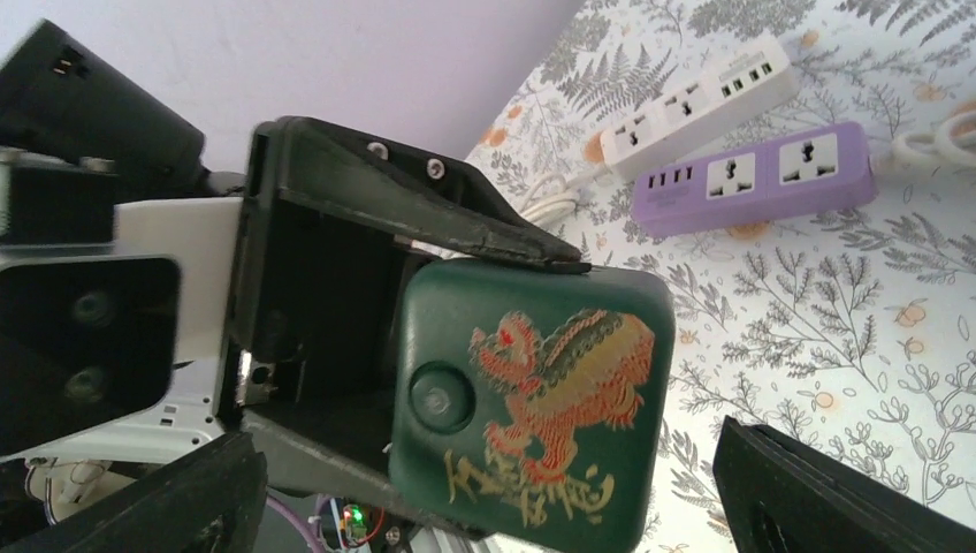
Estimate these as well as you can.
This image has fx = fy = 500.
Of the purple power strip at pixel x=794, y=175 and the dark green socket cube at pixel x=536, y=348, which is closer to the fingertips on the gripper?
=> dark green socket cube
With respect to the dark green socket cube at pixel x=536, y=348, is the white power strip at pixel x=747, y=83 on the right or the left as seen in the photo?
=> right
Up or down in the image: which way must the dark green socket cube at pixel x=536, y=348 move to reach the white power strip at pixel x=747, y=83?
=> up
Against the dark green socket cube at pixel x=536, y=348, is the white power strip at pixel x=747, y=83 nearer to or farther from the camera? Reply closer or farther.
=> farther
